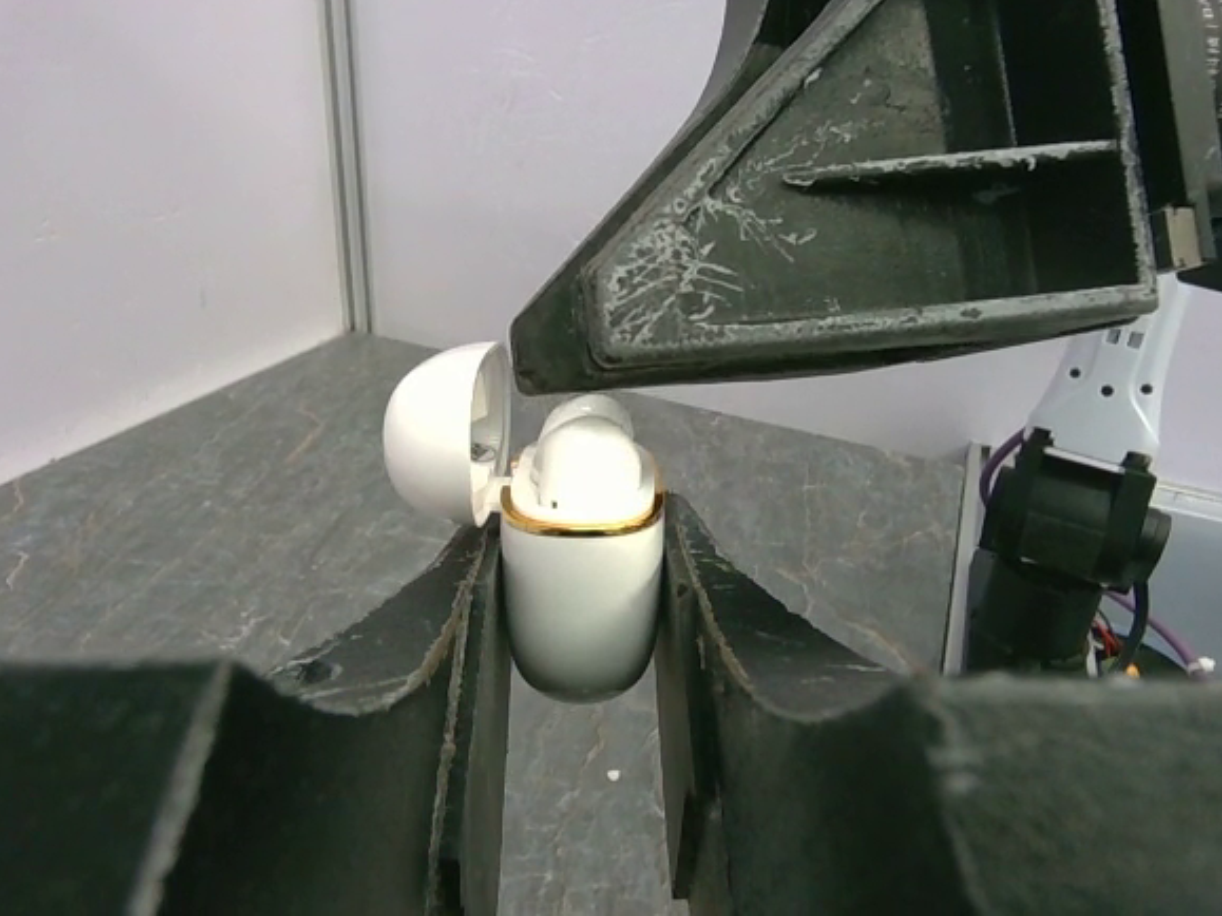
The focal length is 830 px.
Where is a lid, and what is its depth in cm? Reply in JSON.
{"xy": [448, 414], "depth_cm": 10.6}
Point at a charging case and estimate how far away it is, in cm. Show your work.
Location: (579, 503)
Edges: (444, 353), (649, 653)
Size in pixels = √((649 - 444)² + (653 - 353)²) = 363 px
Actual size ≈ 5.0 cm
Distance from the camera = focal length × actual size / size in pixels = 830 × 5.0 / 363 = 11.4 cm
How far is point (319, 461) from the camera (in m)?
0.71
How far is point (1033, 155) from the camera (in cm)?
11.9
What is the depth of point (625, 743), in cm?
44.9
